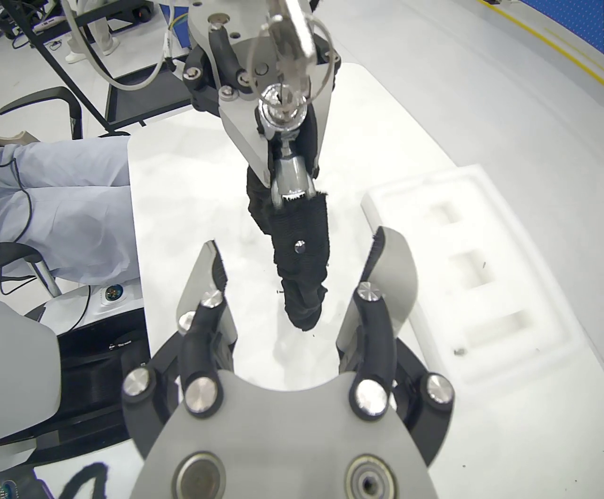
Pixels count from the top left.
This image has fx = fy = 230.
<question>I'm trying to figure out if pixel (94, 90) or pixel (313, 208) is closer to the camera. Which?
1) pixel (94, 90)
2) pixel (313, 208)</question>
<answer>2</answer>
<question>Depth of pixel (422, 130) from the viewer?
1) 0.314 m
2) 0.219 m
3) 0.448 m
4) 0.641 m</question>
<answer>3</answer>
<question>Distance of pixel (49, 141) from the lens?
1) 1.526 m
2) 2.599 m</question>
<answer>1</answer>
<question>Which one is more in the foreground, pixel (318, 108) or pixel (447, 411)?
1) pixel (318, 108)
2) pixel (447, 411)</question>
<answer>2</answer>
